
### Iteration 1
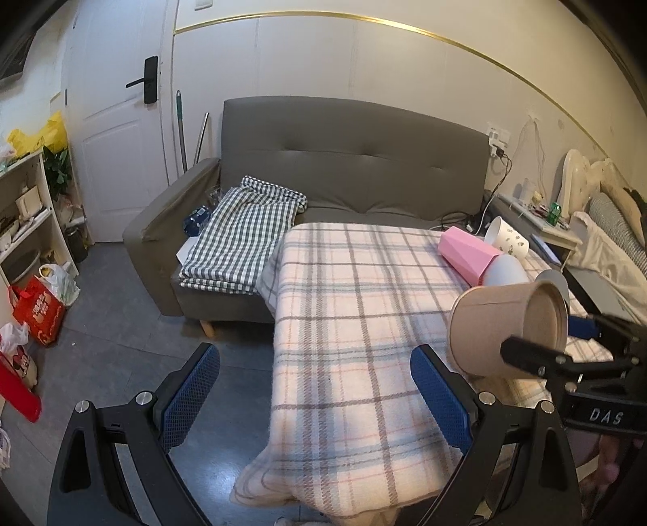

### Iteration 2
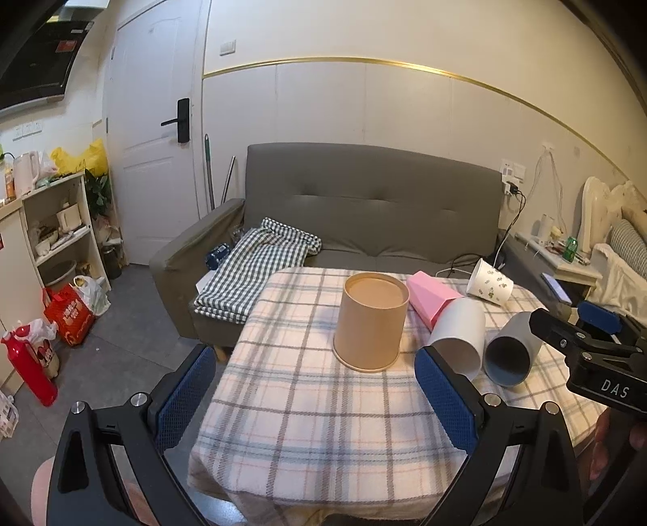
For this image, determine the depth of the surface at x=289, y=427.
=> Measured from the camera, the surface at x=289, y=427 is 20.4 centimeters away.
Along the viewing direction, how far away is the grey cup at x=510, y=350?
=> The estimated depth of the grey cup at x=510, y=350 from the camera is 26.8 centimeters.
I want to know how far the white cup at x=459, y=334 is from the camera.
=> The estimated depth of the white cup at x=459, y=334 from the camera is 22.2 centimeters.
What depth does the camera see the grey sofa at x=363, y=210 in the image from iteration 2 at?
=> The grey sofa at x=363, y=210 in the image from iteration 2 has a depth from the camera of 97.2 centimeters.
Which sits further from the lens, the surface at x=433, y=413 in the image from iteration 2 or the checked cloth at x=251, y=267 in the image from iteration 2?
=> In terms of distance to the camera, between the checked cloth at x=251, y=267 in the image from iteration 2 and the surface at x=433, y=413 in the image from iteration 2 the larger belongs to the checked cloth at x=251, y=267 in the image from iteration 2.
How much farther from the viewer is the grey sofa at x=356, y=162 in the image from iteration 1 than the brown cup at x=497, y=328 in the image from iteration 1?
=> Along the optical axis, the grey sofa at x=356, y=162 in the image from iteration 1 lies beyond the brown cup at x=497, y=328 in the image from iteration 1 by 74.1 centimeters.
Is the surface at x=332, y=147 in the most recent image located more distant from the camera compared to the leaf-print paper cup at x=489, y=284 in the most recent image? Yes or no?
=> Yes
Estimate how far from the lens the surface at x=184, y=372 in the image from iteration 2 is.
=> Looking through the camera, the surface at x=184, y=372 in the image from iteration 2 is about 7.9 centimeters away.
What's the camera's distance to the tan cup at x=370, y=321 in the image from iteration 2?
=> Looking through the camera, the tan cup at x=370, y=321 in the image from iteration 2 is about 24.2 centimeters away.
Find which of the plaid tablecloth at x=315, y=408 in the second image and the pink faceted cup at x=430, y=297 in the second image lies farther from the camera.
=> Between the plaid tablecloth at x=315, y=408 in the second image and the pink faceted cup at x=430, y=297 in the second image, the more distant from the lens is the pink faceted cup.
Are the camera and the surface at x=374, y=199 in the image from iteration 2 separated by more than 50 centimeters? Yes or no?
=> Yes
